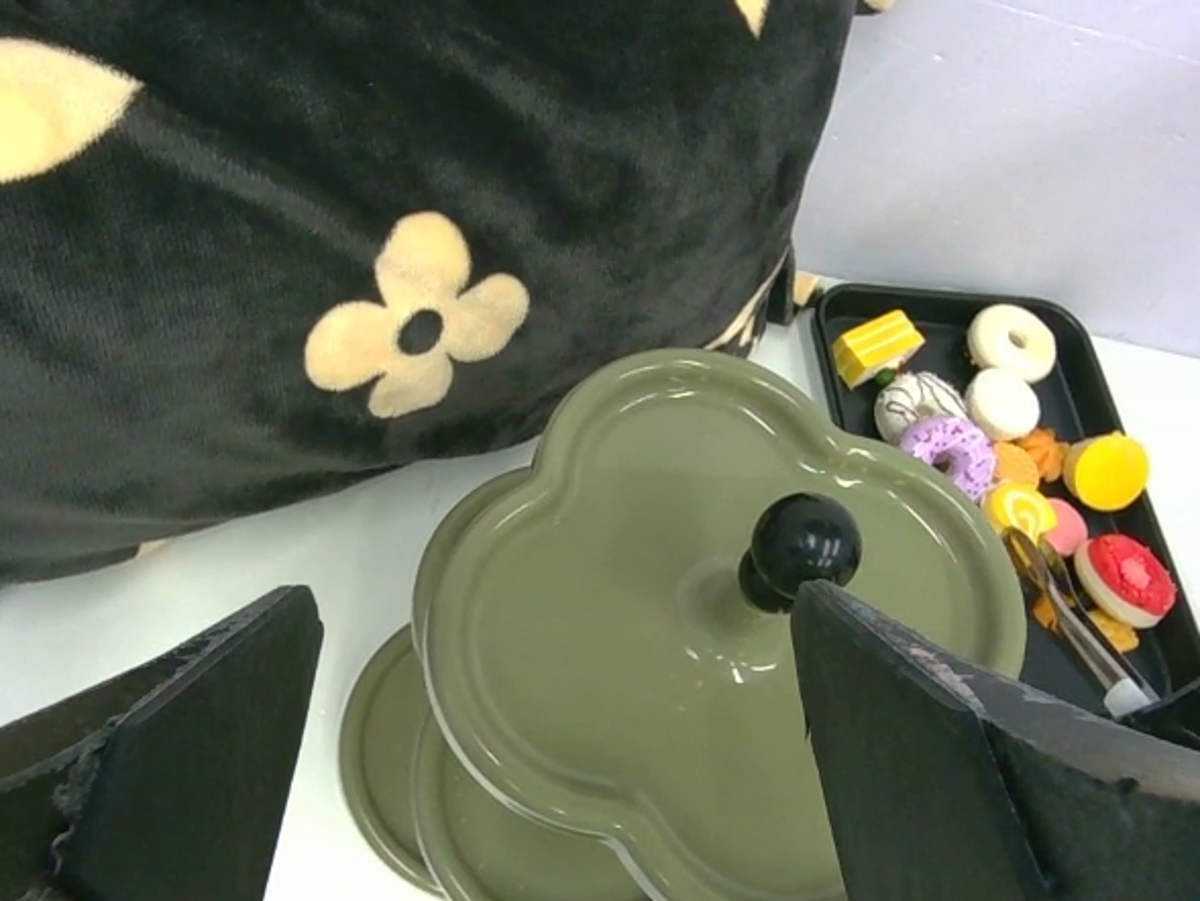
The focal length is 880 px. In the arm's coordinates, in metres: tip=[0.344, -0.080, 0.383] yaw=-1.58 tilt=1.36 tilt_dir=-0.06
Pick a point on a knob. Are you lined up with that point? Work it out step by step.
Knob: at (807, 541)
Spot straight below the gripper: (473, 748)
Error right in the image ≈ 0.079 m
Error up in the image ≈ 0.042 m
Image right, in the arm's axes = (cos(yaw), sin(yaw)) = (cos(-1.58), sin(-1.58)) = (-0.009, -1.000)
Image up, in the arm's axes = (-sin(yaw), cos(yaw)) = (1.000, -0.009)
Move = error right × image right + error up × image up = 0.079 × (-0.009, -1.000) + 0.042 × (1.000, -0.009) = (0.041, -0.079) m
Goal = tip + move = (0.344, -0.080) + (0.041, -0.079) = (0.385, -0.159) m
Length of the move = √(0.041² + (-0.079)²) = 0.089 m
Lined up (within 0.02 m)? 0.089 ≥ 0.02, so no
